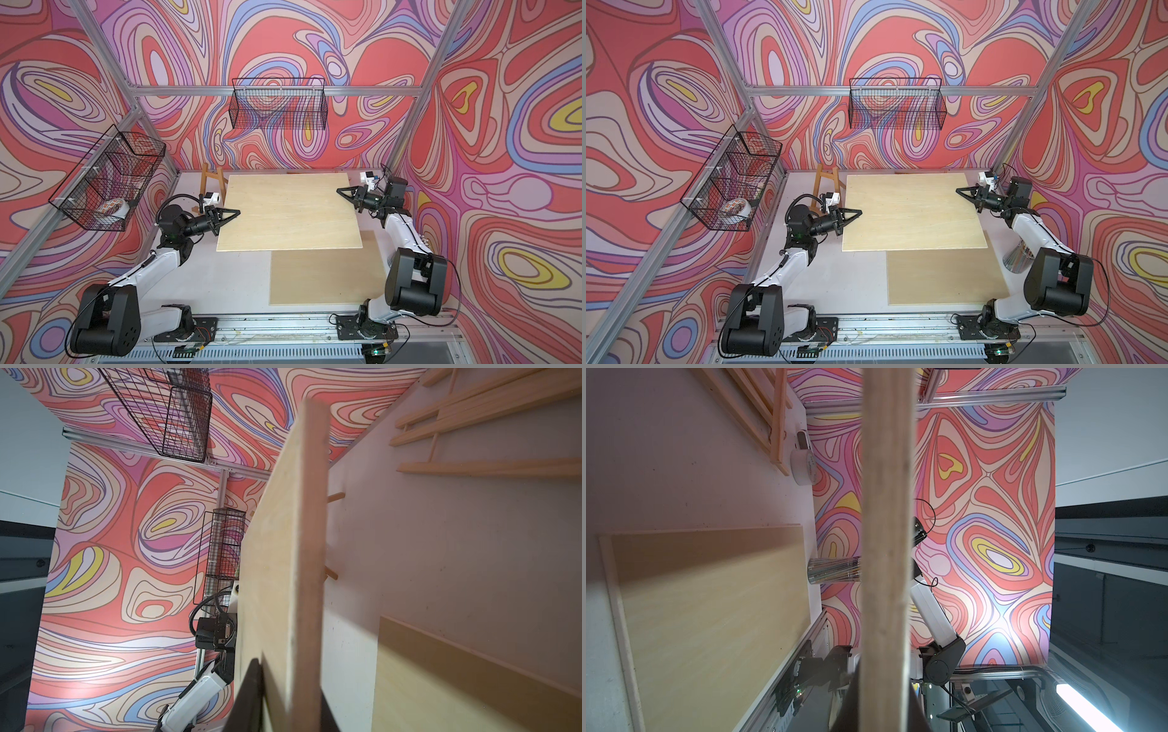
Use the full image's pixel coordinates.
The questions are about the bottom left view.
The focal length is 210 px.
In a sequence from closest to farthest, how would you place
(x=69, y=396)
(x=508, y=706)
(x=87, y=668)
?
(x=508, y=706) < (x=69, y=396) < (x=87, y=668)

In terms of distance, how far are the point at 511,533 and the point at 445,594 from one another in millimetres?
98

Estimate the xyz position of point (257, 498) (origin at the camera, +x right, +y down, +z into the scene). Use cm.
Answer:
(-15.2, -21.6, 94.5)

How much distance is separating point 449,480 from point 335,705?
0.528 metres

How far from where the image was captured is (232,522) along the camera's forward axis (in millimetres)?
894

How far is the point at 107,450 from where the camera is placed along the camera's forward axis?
797 mm

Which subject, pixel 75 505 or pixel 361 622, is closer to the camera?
pixel 361 622

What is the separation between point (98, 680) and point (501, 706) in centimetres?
111.7

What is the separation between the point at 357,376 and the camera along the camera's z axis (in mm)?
446

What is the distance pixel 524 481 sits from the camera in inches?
8.90

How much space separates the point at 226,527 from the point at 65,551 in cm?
57.9

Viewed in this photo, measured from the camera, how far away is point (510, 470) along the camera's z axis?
0.238 meters

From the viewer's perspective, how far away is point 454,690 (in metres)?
0.268

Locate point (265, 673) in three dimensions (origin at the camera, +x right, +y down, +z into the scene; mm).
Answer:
(-9, 42, 78)

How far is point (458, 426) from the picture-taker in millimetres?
298

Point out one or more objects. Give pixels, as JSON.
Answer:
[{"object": "large board", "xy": [286, 572]}]

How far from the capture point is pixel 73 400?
0.600 meters

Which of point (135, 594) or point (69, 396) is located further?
point (135, 594)
